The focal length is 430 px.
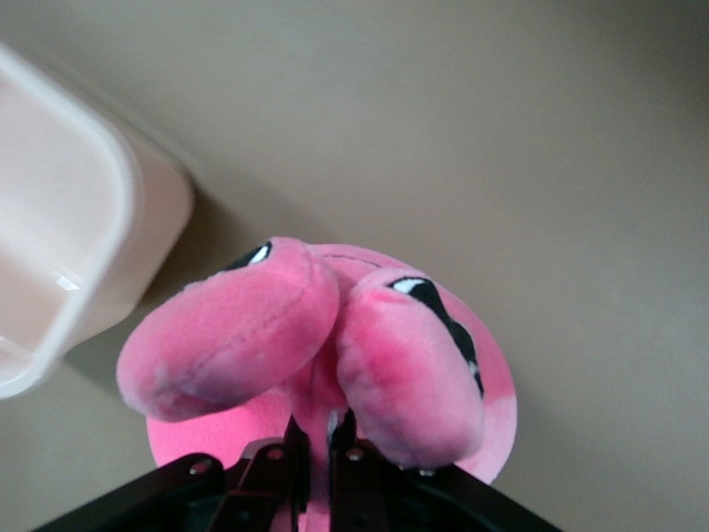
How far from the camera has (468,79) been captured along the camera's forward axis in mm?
387

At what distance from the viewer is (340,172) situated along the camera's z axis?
412 millimetres

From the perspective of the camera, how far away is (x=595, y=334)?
405 mm

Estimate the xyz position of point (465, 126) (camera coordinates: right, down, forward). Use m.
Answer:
(0.100, -0.129, 0.393)

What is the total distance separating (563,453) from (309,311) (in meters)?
0.42

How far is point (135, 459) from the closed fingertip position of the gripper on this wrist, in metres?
0.43

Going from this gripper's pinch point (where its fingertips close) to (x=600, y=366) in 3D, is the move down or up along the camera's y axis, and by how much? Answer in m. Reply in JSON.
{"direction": "down", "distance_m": 0.035}

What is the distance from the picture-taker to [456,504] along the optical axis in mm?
97

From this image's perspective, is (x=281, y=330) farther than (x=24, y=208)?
No

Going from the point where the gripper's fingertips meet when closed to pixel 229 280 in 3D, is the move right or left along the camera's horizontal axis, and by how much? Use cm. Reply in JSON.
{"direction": "left", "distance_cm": 2.2}

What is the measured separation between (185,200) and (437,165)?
0.24m

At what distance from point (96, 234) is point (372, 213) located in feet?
0.95

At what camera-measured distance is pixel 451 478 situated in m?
0.11

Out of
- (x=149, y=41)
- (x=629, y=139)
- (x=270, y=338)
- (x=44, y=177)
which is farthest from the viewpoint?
(x=44, y=177)

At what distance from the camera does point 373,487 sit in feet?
0.34

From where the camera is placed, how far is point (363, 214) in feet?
1.36

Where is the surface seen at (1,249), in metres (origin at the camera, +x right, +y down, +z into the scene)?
(-0.382, -0.019, 0.456)

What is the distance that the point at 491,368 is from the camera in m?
0.22

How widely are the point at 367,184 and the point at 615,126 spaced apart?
0.745 feet

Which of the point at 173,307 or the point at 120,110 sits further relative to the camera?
the point at 120,110

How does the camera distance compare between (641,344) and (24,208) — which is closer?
(641,344)

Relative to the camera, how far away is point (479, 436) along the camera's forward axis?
0.349 ft

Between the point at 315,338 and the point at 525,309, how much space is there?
349 millimetres

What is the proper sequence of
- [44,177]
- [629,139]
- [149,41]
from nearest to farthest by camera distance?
[629,139] → [149,41] → [44,177]

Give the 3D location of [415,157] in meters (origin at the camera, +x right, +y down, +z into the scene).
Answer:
(0.055, -0.103, 0.402)

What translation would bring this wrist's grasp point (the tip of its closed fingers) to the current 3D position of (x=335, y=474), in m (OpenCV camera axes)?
(0.005, -0.007, -0.054)

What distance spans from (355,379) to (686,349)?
0.42m
